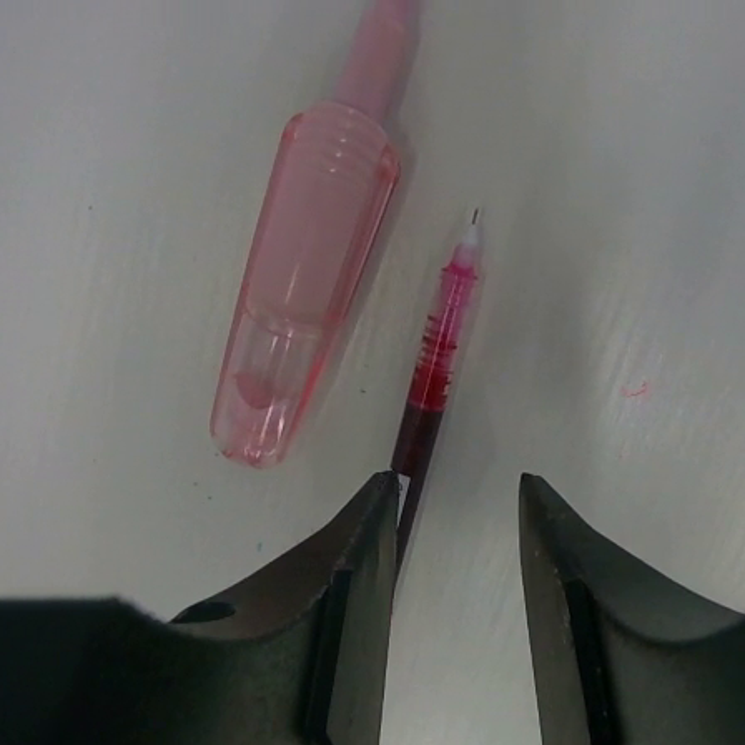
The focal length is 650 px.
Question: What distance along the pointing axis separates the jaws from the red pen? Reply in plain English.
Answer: Approx. 2.2 cm.

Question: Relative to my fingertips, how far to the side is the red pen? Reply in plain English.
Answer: Roughly 0.7 cm to the left for the red pen.

